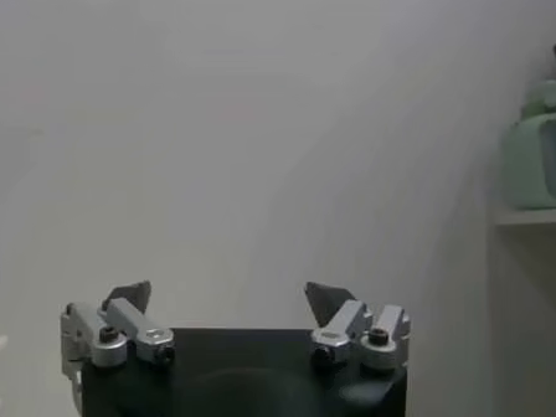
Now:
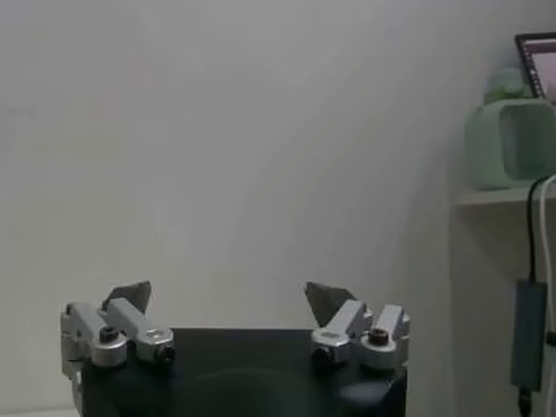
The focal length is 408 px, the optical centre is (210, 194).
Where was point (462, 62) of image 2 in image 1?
[496, 75]
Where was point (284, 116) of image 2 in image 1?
[310, 134]
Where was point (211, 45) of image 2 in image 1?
[235, 65]
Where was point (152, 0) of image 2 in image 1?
[175, 23]
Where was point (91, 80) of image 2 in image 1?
[116, 103]
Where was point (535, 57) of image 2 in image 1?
out of view
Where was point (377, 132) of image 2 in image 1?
[407, 149]
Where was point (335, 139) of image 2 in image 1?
[363, 157]
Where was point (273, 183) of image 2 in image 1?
[300, 203]
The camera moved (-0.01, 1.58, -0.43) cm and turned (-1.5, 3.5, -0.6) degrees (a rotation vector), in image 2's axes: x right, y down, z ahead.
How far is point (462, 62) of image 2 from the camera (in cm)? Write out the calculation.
Match in image 1: (496, 75)
Lens distortion: small
With the camera's turn undone = (496, 75) rotated by (1.5, -3.5, 0.6) degrees = (464, 71)
Shift in y = 71 - 62 = 9 px, too small to triangulate
Estimated depth ~ 63.9 cm
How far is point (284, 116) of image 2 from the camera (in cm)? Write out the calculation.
Match in image 1: (310, 134)
Lens distortion: small
With the camera's turn undone = (310, 134) rotated by (1.5, -3.5, 0.6) degrees = (285, 125)
Shift in y = 125 - 116 = 9 px, too small to triangulate
Estimated depth ~ 63.0 cm
